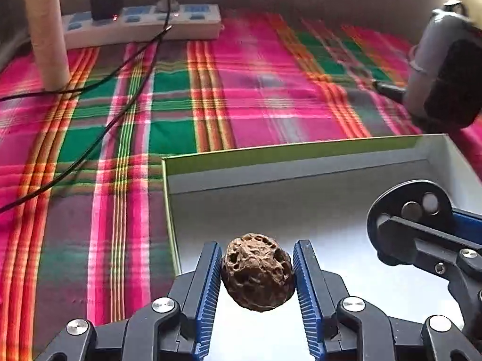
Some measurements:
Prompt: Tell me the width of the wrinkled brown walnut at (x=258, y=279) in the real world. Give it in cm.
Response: That'd be about 2.7 centimeters.

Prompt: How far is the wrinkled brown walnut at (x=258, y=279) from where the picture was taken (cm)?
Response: It's roughly 10.2 centimeters from the lens.

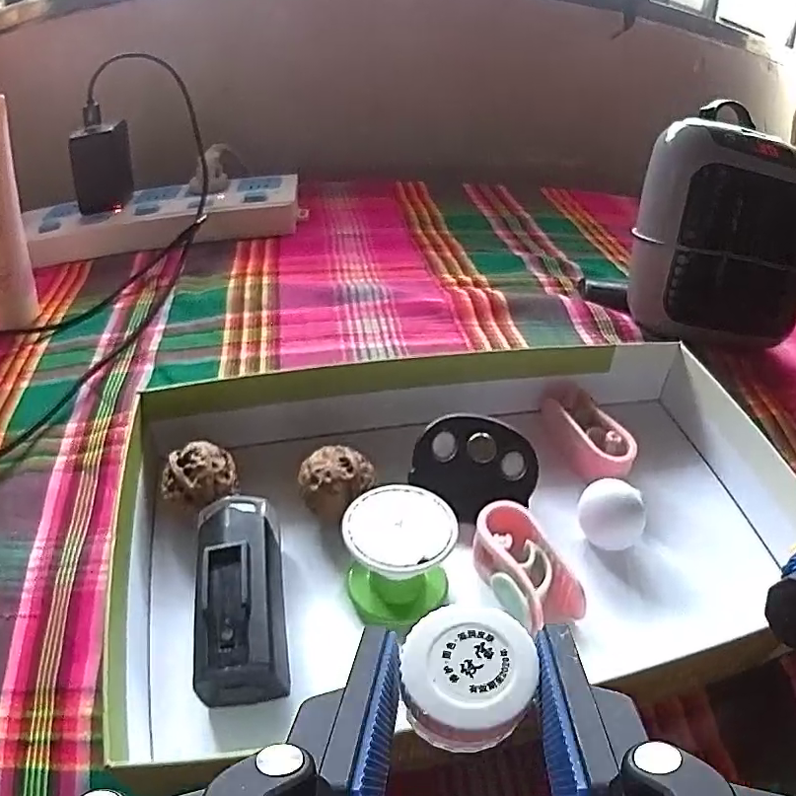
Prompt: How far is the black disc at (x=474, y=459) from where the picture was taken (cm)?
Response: It's roughly 21.6 centimeters from the lens.

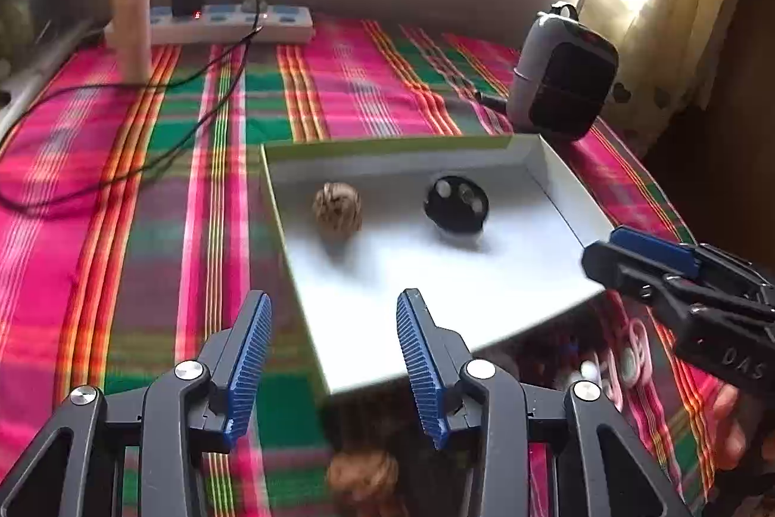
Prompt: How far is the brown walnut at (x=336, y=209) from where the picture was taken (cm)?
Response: It's roughly 20.4 centimeters from the lens.

